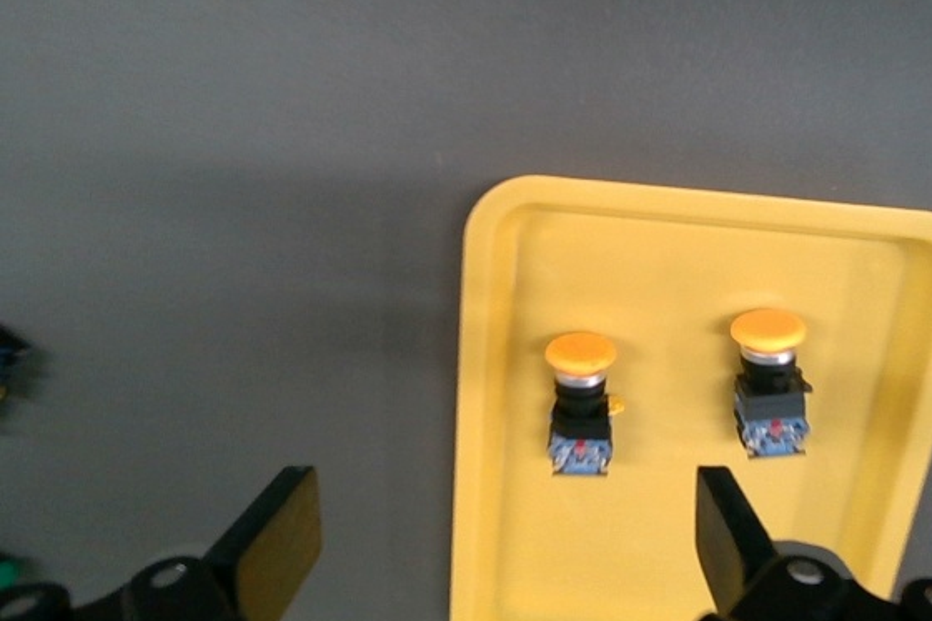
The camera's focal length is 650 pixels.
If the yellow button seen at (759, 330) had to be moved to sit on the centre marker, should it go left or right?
Left
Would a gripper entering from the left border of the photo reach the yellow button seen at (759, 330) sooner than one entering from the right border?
No
